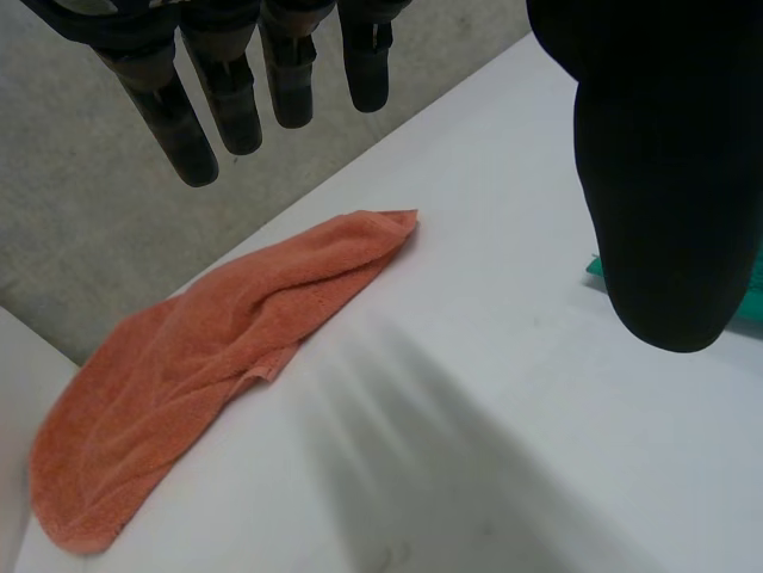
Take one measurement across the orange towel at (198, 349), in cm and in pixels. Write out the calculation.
True span ≈ 33.7 cm
Edge pixels: (35, 514), (328, 219)
Span in pixels = √((328 - 35)² + (514 - 219)²) = 416 px
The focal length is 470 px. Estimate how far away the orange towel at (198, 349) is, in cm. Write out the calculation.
Distance from the camera = focal length × true span / span in pixels = 470 × 33.7 / 416 = 38.1 cm
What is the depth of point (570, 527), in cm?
18.6
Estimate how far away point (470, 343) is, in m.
0.292
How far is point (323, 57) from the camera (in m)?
0.669
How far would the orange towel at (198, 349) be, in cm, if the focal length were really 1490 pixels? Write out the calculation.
Distance from the camera = focal length × true span / span in pixels = 1490 × 33.7 / 416 = 120.7 cm
